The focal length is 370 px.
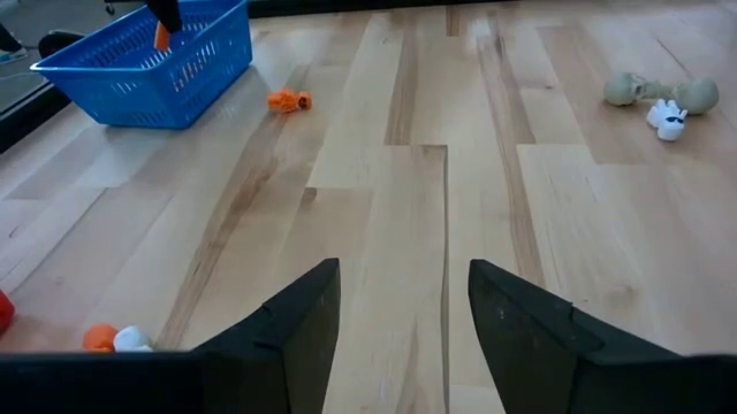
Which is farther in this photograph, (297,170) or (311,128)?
(311,128)

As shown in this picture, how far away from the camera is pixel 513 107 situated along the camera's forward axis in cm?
27.3

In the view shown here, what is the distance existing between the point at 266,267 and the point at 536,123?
200mm

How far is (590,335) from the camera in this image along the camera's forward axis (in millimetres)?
63

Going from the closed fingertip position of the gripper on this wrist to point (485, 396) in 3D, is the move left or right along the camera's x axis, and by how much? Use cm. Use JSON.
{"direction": "right", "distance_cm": 3.2}

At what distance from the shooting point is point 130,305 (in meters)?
0.185

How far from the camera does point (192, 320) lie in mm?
175

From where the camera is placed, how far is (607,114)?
0.254 metres

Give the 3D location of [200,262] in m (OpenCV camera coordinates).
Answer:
(-0.092, 0.028, 0.200)

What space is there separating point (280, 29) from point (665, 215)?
42.0 cm

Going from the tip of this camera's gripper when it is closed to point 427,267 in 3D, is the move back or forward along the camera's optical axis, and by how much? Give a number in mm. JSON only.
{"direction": "forward", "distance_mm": 73}

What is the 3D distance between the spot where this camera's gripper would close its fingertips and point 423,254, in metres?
0.080

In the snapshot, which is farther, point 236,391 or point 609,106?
point 609,106

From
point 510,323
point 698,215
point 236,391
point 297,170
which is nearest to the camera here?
point 236,391

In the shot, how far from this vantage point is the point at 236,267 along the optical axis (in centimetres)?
19.5

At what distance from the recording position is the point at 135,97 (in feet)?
0.903

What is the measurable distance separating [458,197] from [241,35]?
0.266 meters

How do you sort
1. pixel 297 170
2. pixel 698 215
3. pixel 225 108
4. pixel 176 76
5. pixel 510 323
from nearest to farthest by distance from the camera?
1. pixel 510 323
2. pixel 698 215
3. pixel 297 170
4. pixel 176 76
5. pixel 225 108

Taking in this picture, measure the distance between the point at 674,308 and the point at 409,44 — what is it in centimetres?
31.1

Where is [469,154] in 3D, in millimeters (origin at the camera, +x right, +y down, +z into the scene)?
(63, -36, 239)

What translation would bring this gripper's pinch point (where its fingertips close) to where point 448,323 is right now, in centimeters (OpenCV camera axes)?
(2.3, 3.0, 5.1)

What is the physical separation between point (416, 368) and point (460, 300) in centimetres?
3.7

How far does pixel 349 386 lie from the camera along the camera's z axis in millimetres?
147

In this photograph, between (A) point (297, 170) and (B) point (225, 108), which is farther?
(B) point (225, 108)

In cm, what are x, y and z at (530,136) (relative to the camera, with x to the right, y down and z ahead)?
(10.5, -4.9, 24.6)

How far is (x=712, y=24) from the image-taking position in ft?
1.078

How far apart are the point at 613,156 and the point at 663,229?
5.9 cm
